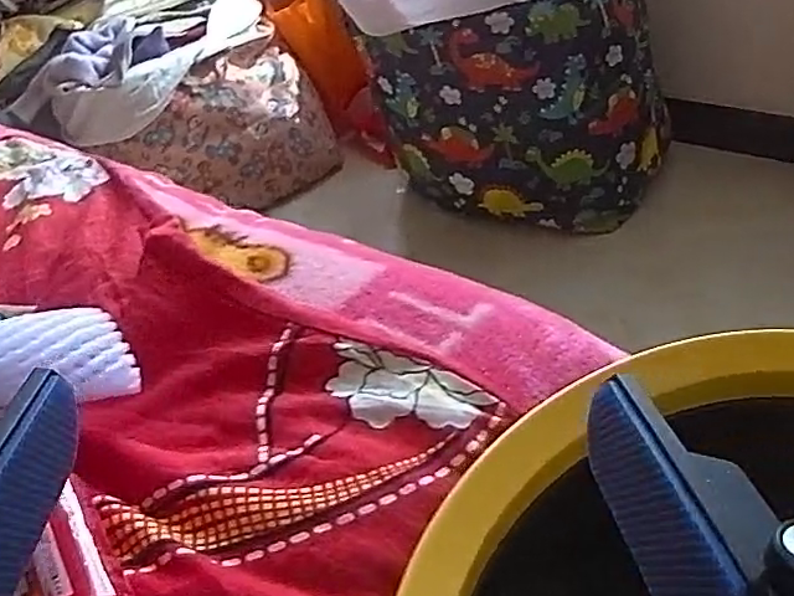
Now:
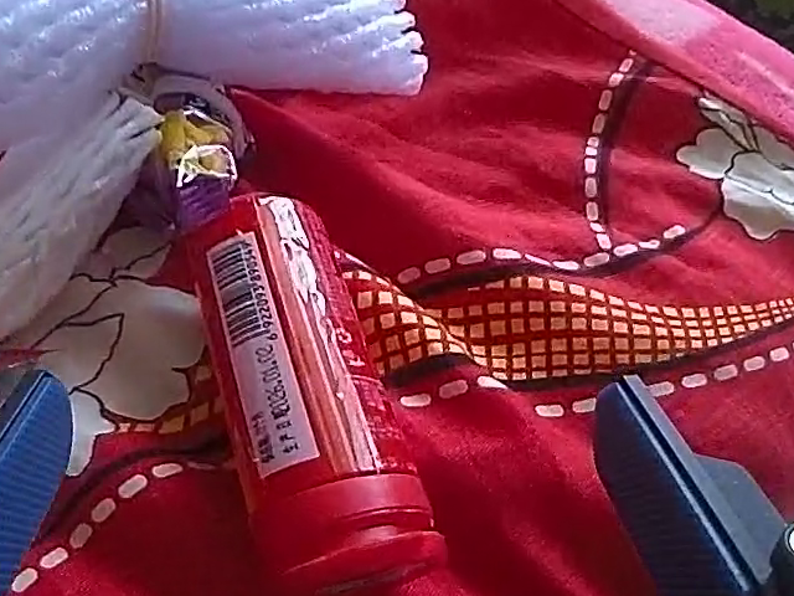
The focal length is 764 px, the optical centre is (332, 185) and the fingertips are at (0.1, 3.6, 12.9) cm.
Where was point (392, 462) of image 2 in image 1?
[121, 594]
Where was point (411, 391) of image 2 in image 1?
[146, 564]
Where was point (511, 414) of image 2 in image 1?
[196, 566]
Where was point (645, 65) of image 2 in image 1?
[298, 330]
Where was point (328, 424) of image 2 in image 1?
[78, 577]
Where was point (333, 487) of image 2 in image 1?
out of view
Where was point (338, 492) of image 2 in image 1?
out of view
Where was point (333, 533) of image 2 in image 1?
out of view
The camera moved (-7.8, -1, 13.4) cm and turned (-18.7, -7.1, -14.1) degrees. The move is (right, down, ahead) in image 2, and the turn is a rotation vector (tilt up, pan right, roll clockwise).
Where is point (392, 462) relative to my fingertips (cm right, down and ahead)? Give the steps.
Same point in image 1: (121, 594)
Lens distortion: too large to triangulate
Depth by eye ~ 13.3 cm
Right of the camera ~ 1.1 cm
Down from the camera ~ 5.1 cm
From the fingertips = (right, down, depth) - fingertips = (1.1, 5.1, 13.3) - (0.1, 3.6, 12.9) = (1.0, 1.5, 0.4) cm
Between the fingers? maybe
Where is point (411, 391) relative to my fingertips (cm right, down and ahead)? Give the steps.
Same point in image 1: (146, 564)
Lens distortion: too large to triangulate
Depth by eye ~ 17.0 cm
Right of the camera = (x - centre x) * depth / focal length = (411 - 332) * 17.0 / 764 = 1.8 cm
Down from the camera = (y - centre y) * depth / focal length = (391 - 185) * 17.0 / 764 = 4.6 cm
From the fingertips = (right, down, depth) - fingertips = (1.8, 4.6, 17.0) - (0.1, 3.6, 12.9) = (1.7, 1.0, 4.1) cm
Between the fingers? no
